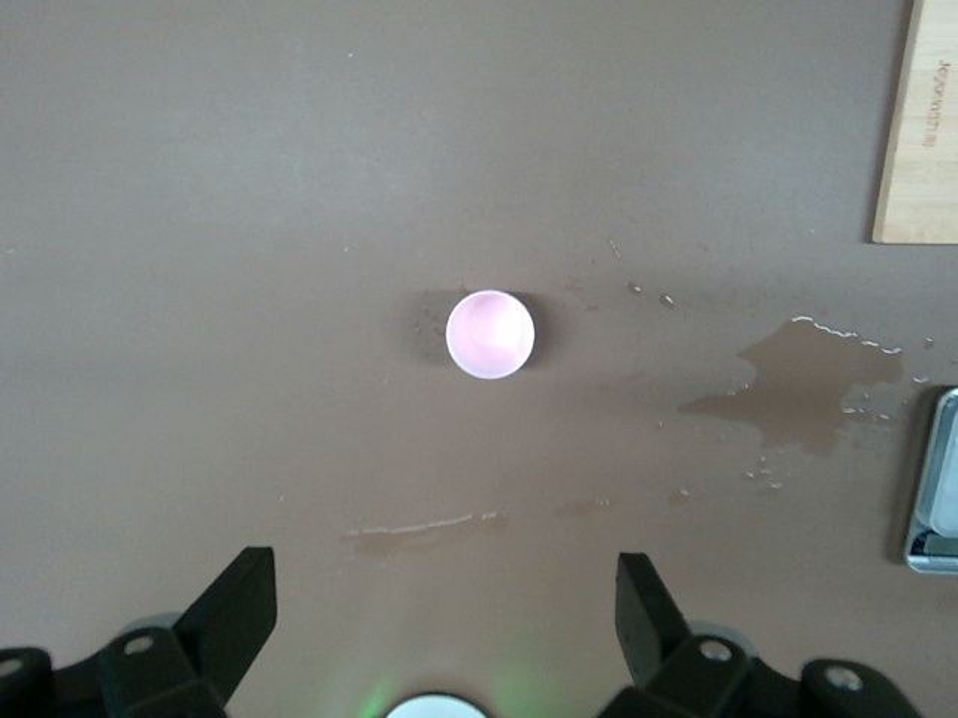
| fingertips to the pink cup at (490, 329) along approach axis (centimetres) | 42.5 |
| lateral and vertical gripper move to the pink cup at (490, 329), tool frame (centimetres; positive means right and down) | +1.6, -6.1 |
